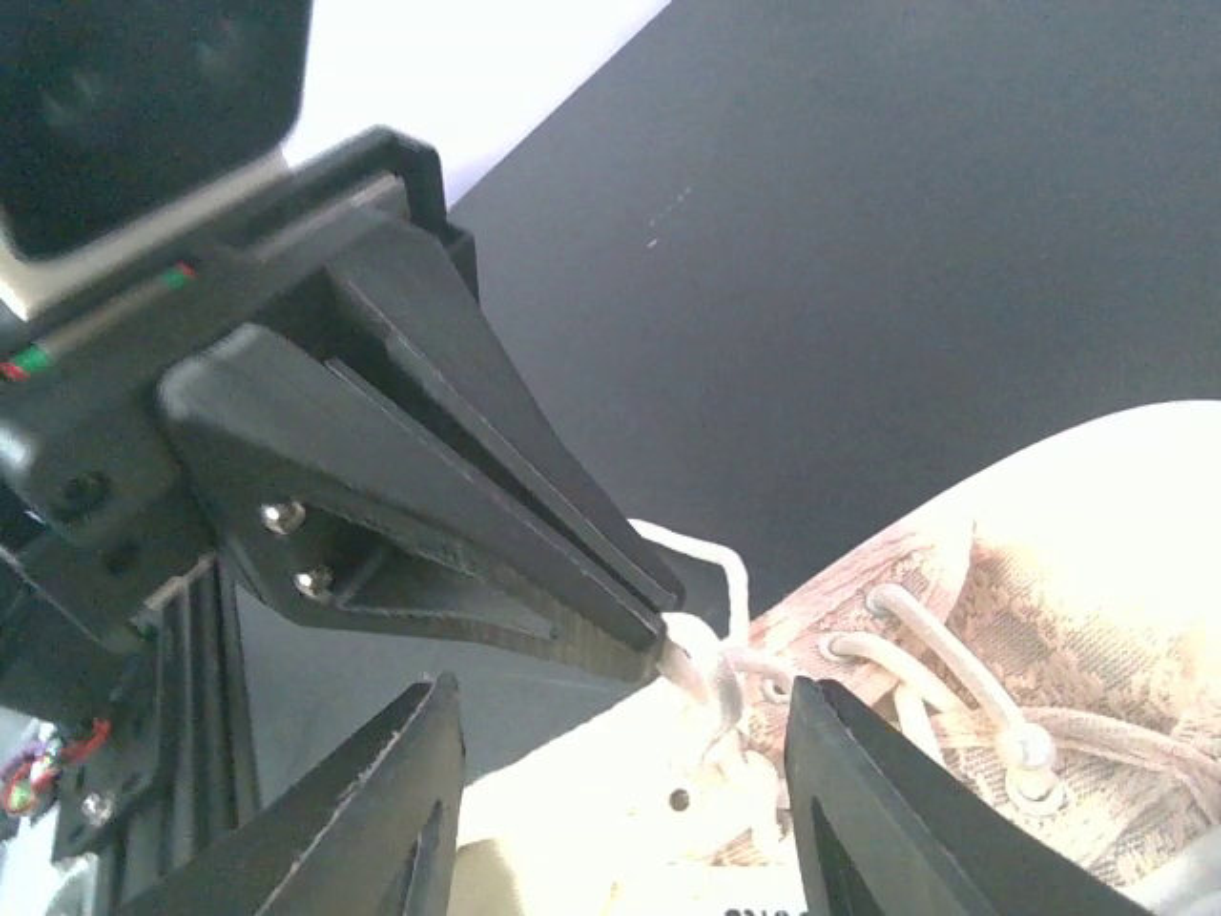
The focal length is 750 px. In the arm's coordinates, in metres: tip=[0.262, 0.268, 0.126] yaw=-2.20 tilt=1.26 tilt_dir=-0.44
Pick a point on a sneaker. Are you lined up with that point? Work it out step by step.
Sneaker: at (1027, 624)
Where the gripper would land if lowered vertically: (886, 914)
Error right in the image ≈ 0.051 m
Error up in the image ≈ 0.044 m
Image right, in the arm's axes = (cos(yaw), sin(yaw)) = (cos(-2.20), sin(-2.20)) = (-0.589, -0.808)
Image up, in the arm's axes = (-sin(yaw), cos(yaw)) = (0.808, -0.589)
Move = error right * image right + error up * image up = 0.051 * (-0.589, -0.808) + 0.044 * (0.808, -0.589) = (0.006, -0.067) m
Goal = tip + move = (0.262, 0.268) + (0.006, -0.067) = (0.268, 0.201) m
Length of the move = sqrt(0.006^2 + (-0.067)^2) = 0.067 m
Lined up (within 0.02 m)? 0.067 >= 0.02, so no
